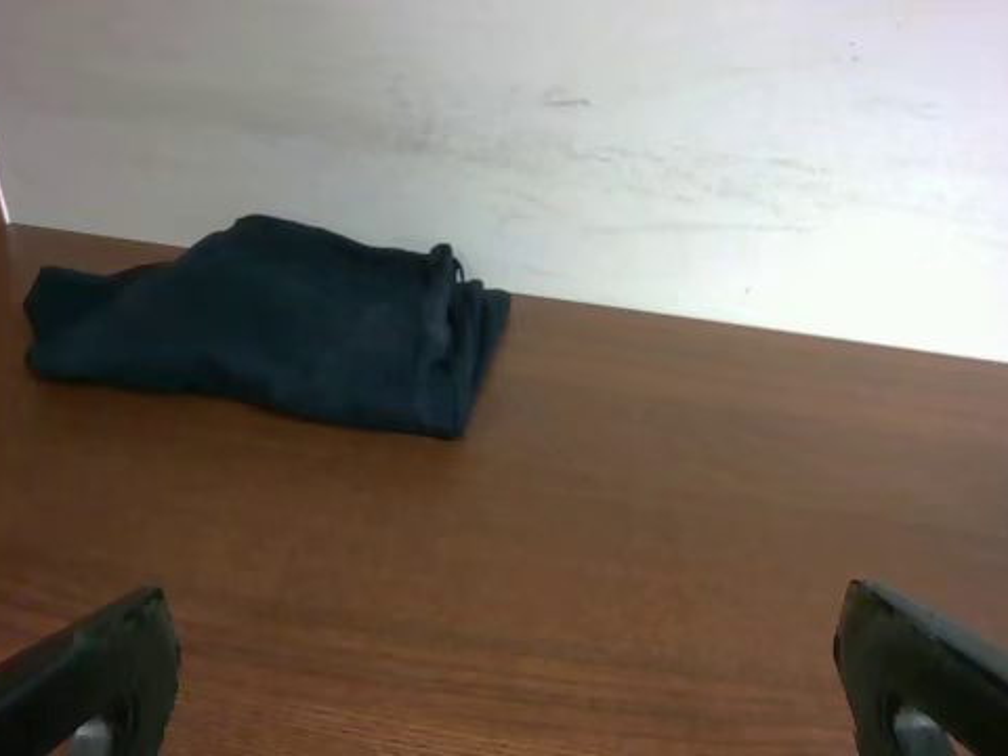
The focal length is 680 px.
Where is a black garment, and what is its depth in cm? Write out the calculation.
Position in the image: (322, 326)
Edge pixels: (38, 279), (494, 350)
Size in the image = sqrt((494 - 38)^2 + (350 - 279)^2) = 461 px
Actual size ≈ 32.4 cm
Distance from the camera = focal length * actual size / size in the image = 680 * 32.4 / 461 = 47.8 cm
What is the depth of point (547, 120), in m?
0.556
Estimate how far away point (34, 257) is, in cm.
60.1
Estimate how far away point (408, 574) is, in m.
0.330
